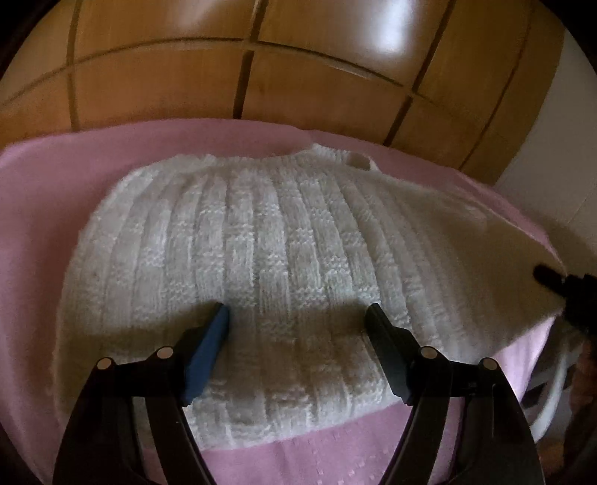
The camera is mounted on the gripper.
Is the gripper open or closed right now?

The gripper is open, with a wide gap between its two fingers.

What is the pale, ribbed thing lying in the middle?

It is a cream-coloured knitted garment that looks like a sweater.

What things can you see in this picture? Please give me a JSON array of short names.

["cream ribbed knit garment", "pink cloth", "shiny brown wooden panels", "black gripper fingers", "pale wall"]

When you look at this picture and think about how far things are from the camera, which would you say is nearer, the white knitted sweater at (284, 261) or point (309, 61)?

Of point (309, 61) and the white knitted sweater at (284, 261), the one nearer the lens is the white knitted sweater at (284, 261).

